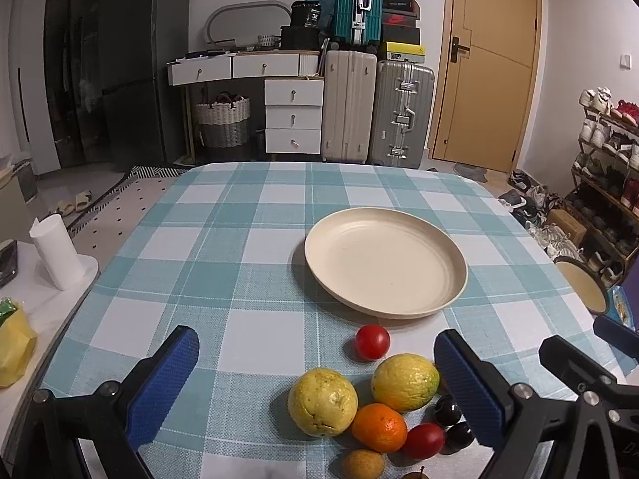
[INFO] the red tomato width (real): 35 mm
[INFO] farther target (the red tomato, the empty cream plate): the empty cream plate
[INFO] Distance (the red tomato @ (372, 343), the empty cream plate @ (385, 267)): 140 mm
[INFO] the red plum vs the table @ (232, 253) nearer: the red plum
